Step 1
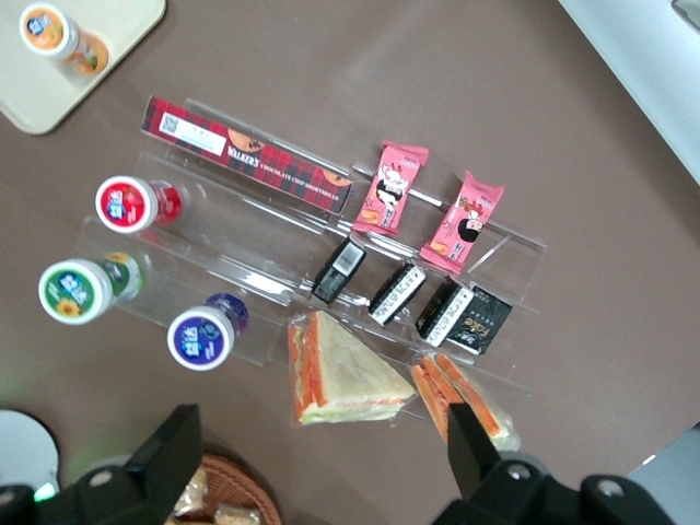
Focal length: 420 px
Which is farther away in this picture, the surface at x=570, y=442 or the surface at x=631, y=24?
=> surface at x=570, y=442
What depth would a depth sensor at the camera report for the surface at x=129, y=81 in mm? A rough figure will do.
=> 556
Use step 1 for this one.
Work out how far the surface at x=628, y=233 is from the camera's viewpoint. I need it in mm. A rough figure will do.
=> 597
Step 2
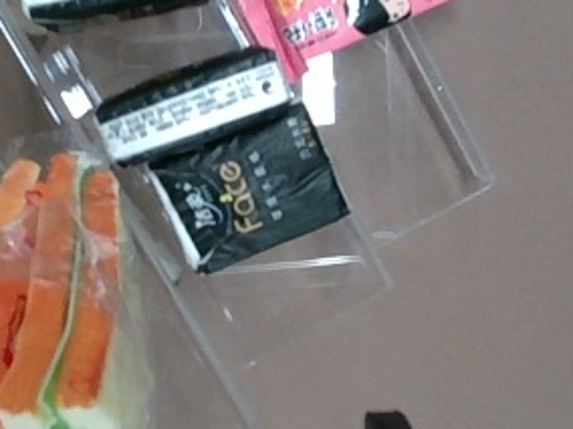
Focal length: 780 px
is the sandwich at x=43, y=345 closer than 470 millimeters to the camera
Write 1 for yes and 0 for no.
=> 1
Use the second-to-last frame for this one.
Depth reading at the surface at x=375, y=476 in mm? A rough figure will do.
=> 644
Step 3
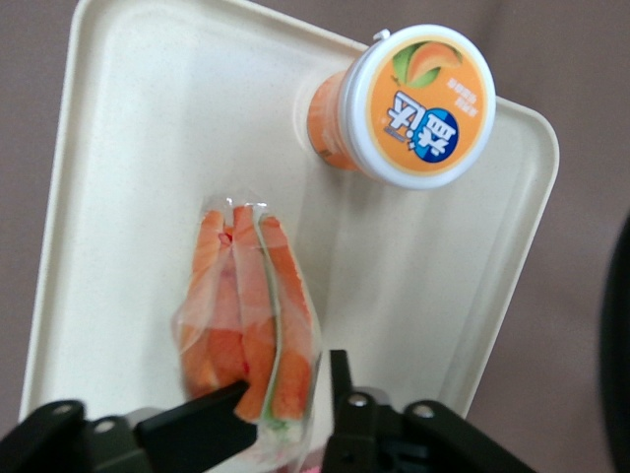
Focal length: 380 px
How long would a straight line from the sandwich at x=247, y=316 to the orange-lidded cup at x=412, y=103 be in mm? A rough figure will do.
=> 92
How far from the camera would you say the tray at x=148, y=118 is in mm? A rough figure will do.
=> 182
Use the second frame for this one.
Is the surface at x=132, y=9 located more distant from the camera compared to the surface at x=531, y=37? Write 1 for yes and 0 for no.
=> 0
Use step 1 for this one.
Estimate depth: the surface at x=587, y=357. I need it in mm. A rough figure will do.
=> 622
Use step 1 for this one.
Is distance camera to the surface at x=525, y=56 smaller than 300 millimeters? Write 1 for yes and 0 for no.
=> 0
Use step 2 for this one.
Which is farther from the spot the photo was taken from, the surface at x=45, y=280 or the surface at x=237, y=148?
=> surface at x=237, y=148
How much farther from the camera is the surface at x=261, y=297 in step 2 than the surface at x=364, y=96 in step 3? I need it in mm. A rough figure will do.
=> 340
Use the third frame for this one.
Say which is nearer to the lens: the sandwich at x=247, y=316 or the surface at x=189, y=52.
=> sandwich at x=247, y=316
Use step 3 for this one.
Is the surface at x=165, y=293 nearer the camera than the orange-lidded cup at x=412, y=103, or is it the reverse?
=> orange-lidded cup at x=412, y=103
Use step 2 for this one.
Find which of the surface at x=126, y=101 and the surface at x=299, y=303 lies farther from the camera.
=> surface at x=299, y=303
